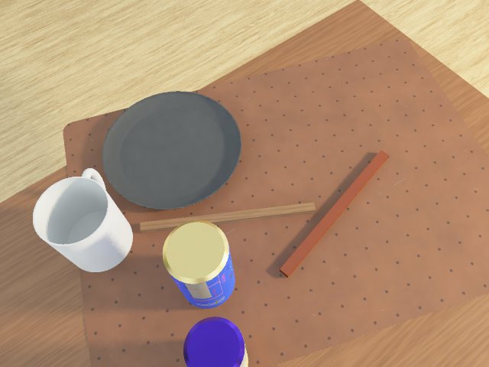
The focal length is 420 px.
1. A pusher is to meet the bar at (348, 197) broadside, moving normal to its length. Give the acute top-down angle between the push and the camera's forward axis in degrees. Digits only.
49
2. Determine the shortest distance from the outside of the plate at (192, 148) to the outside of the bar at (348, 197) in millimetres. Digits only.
129
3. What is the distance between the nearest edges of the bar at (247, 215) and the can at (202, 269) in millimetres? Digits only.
42
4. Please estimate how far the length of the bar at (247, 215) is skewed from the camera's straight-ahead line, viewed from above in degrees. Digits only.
87
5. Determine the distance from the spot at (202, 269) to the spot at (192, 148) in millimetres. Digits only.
248
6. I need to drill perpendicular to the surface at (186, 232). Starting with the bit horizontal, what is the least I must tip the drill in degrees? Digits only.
90
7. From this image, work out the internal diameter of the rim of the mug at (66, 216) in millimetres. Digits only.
81
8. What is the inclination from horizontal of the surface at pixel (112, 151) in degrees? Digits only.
22
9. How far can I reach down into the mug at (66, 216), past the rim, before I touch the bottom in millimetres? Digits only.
90
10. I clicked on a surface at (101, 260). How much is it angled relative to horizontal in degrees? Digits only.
90
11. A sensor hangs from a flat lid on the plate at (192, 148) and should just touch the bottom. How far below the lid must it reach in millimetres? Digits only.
12
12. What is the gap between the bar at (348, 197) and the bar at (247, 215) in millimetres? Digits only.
14
